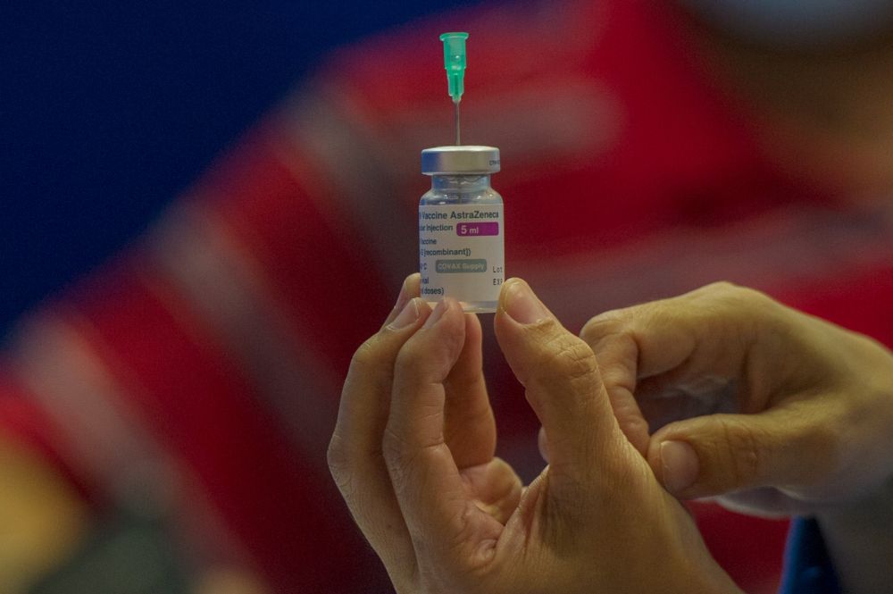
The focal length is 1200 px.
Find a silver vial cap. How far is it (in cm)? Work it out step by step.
Pixel: (460, 160)
Edge pixels: (421, 161), (498, 159)
Apparent size = sqrt((498 - 421)^2 + (161 - 159)^2) = 77 px
Actual size: about 2.0 cm
Distance from the camera = focal length * actual size / apparent size = 1200 * 2.0 / 77 = 31.2 cm
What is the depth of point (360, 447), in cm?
31.3
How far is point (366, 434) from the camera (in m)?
0.312
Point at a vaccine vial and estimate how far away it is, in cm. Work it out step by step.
Pixel: (462, 228)
Edge pixels: (458, 146), (465, 310)
Apparent size = sqrt((465 - 458)^2 + (310 - 146)^2) = 164 px
Actual size: about 4.2 cm
Distance from the camera = focal length * actual size / apparent size = 1200 * 4.2 / 164 = 30.7 cm
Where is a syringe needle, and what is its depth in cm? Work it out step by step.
Pixel: (455, 71)
Edge pixels: (454, 33), (457, 146)
Apparent size = sqrt((457 - 454)^2 + (146 - 33)^2) = 113 px
Actual size: about 3.1 cm
Distance from the camera = focal length * actual size / apparent size = 1200 * 3.1 / 113 = 32.9 cm
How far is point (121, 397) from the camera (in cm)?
43.9
